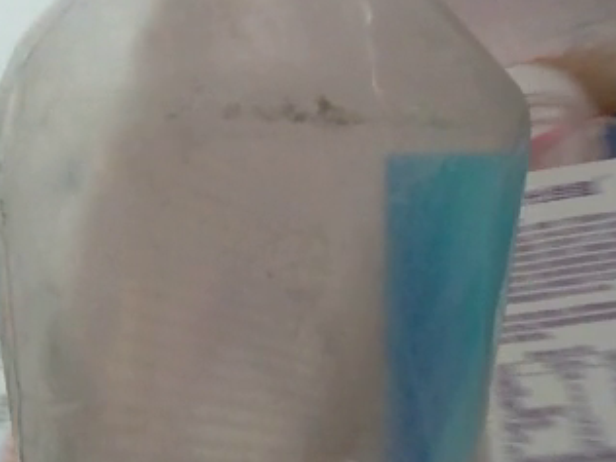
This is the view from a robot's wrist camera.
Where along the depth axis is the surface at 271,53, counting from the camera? 0.071 m
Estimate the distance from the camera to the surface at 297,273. 0.069 m
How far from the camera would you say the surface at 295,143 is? 0.069 m
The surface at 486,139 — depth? 0.078 m
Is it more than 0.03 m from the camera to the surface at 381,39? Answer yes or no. yes
